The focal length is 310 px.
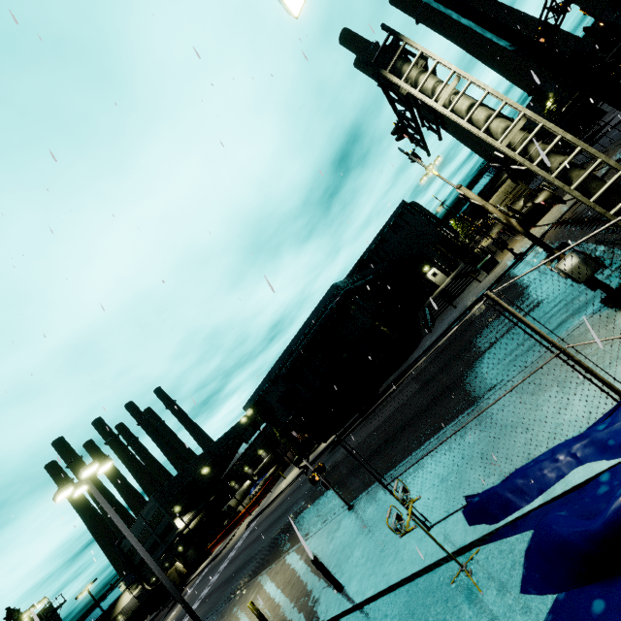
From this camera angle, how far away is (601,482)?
504 cm

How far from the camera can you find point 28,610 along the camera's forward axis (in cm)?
2317

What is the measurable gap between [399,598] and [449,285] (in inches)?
1289

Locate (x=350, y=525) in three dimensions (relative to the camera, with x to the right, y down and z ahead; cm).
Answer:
(157, 838, 1211)

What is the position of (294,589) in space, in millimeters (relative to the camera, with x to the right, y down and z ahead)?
(-625, 10894, 12125)

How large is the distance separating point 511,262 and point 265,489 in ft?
153

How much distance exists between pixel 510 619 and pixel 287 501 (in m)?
29.4

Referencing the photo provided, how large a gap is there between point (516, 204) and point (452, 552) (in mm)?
8420

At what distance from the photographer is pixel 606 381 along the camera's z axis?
5.57 metres

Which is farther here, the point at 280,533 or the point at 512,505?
the point at 280,533

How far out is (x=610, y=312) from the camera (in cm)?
806

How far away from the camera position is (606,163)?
6.64 m

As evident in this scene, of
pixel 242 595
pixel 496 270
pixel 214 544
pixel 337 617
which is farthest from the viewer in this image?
pixel 214 544

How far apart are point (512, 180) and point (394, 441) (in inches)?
509

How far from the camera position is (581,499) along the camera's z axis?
4.90 m

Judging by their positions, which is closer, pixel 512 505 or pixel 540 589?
pixel 540 589

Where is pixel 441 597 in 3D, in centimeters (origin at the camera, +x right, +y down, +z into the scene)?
(259, 565, 612)

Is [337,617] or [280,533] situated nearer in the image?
[337,617]

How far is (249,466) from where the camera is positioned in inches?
2317

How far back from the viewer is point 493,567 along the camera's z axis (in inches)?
222

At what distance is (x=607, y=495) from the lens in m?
4.69

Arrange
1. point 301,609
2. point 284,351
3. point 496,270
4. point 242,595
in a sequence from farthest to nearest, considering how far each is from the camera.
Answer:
point 284,351
point 496,270
point 242,595
point 301,609

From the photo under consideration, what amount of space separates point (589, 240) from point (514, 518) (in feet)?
45.0
